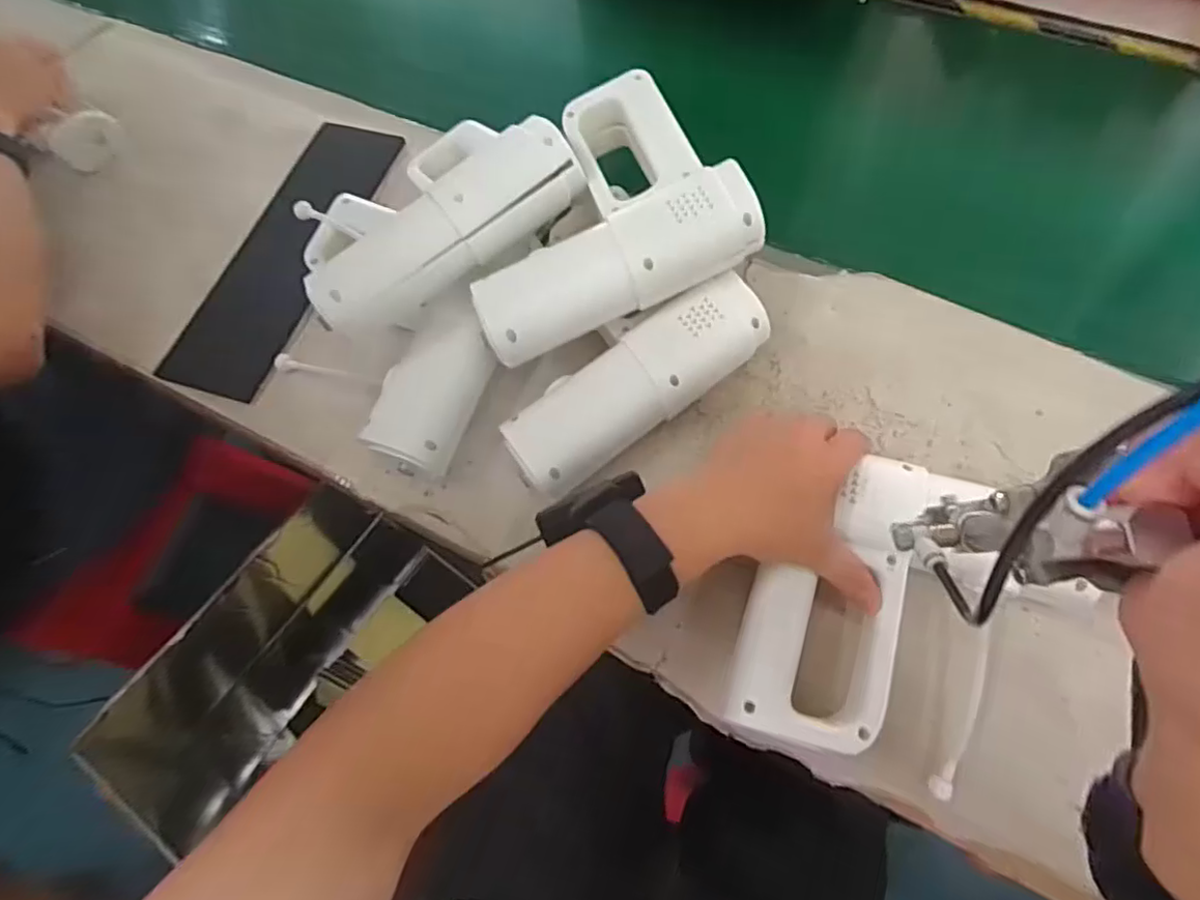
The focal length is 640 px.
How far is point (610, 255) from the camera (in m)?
0.459
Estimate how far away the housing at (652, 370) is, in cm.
47.7
